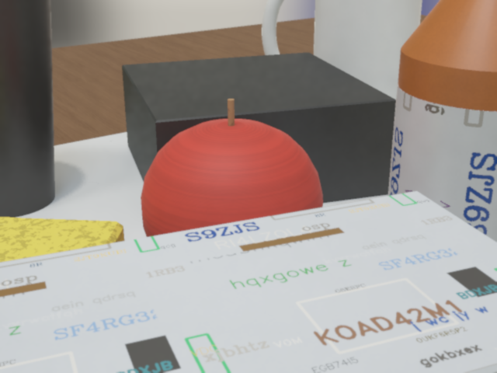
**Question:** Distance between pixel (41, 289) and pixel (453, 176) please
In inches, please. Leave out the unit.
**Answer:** 6.2

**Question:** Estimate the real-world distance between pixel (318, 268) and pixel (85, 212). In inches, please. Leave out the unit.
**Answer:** 8.9

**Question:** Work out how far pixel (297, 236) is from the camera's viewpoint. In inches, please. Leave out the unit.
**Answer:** 6.3

